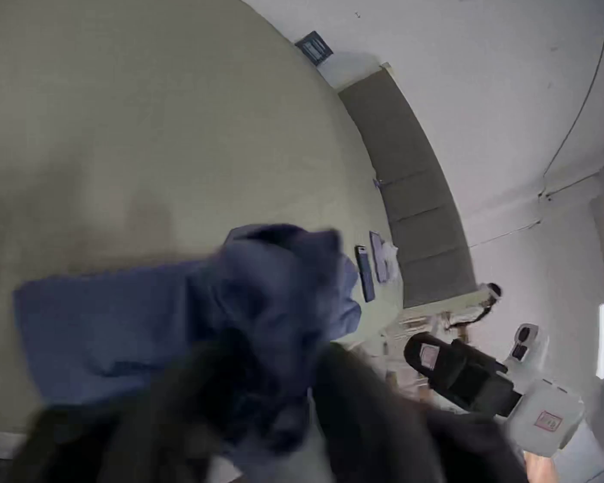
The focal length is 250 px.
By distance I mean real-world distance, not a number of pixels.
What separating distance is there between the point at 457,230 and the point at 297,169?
2.214 feet

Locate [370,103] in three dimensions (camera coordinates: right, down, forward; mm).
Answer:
(347, -657, 1035)

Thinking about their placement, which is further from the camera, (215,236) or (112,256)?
(215,236)

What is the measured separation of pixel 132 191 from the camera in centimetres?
18.0

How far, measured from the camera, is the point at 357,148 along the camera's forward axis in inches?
35.74

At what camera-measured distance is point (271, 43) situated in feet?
2.020

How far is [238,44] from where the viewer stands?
1.409ft

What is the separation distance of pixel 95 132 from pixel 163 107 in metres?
0.097

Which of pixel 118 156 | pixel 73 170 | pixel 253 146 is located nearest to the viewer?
pixel 73 170

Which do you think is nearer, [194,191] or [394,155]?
[194,191]

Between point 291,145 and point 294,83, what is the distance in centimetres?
30.1

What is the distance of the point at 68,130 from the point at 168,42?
0.237 metres

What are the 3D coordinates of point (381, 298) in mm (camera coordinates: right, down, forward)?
(242, 172, 708)

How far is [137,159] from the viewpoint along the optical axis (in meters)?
0.190

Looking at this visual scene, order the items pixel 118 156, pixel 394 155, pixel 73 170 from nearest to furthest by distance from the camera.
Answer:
pixel 73 170 → pixel 118 156 → pixel 394 155

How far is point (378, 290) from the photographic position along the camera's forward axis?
0.704m

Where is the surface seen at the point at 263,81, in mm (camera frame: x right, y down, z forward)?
(-78, -358, 464)

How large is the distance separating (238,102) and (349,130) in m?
0.669

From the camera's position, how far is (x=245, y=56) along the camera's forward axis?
1.425 feet

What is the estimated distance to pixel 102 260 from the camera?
146mm

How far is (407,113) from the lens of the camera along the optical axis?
0.944 meters

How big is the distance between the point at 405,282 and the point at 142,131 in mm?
887

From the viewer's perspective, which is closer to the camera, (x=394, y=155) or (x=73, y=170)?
(x=73, y=170)
